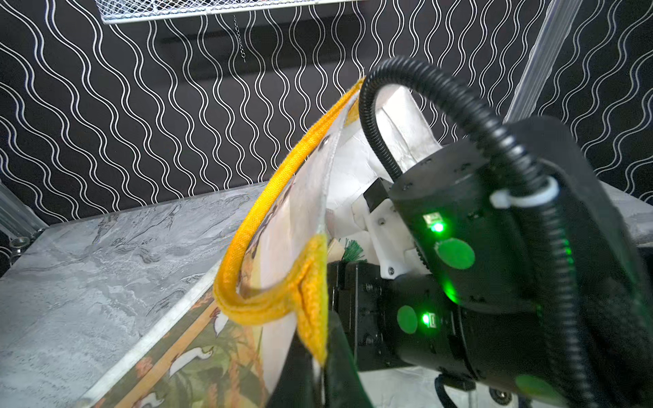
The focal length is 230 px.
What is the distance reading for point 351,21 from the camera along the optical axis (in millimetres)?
431

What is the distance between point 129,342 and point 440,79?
16.11 inches

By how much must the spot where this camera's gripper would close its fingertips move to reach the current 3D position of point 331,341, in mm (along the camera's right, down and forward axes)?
(3, -9, -28)

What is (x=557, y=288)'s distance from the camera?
0.070 m

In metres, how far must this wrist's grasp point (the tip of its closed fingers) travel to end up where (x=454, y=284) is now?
0.065

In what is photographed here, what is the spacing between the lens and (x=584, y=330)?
74 mm

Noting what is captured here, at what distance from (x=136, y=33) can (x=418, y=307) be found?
533mm

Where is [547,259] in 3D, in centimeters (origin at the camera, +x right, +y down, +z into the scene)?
(7.0, 1.9, 7.0)

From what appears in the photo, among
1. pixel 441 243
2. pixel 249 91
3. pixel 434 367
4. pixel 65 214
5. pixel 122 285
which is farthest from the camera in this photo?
pixel 65 214

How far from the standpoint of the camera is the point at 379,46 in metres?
0.463

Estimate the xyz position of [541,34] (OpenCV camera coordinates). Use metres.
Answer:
(0.497, -0.335, 0.513)

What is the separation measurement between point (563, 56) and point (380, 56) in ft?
1.342

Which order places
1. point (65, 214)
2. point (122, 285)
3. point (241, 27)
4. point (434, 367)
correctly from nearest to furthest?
point (434, 367) < point (122, 285) < point (241, 27) < point (65, 214)

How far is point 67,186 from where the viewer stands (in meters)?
0.463

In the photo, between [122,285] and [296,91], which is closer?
[122,285]

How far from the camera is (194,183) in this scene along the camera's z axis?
0.522 metres

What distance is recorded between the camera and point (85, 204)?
19.37 inches

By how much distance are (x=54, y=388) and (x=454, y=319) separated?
0.418 m

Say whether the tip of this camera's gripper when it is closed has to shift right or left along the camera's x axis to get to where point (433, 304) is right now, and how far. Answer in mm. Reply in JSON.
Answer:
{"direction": "right", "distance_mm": 68}

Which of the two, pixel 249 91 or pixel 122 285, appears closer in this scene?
pixel 122 285

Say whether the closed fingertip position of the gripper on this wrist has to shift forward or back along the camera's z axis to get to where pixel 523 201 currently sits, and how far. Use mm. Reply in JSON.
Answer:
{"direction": "back", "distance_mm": 27}

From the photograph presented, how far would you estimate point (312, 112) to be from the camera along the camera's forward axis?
499 mm

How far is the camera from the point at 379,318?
0.539 ft

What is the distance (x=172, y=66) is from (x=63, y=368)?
0.430 m

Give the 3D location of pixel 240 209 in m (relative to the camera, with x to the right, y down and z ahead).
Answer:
(-0.163, 0.030, 0.458)

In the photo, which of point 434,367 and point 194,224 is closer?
point 434,367

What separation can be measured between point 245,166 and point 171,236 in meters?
0.199
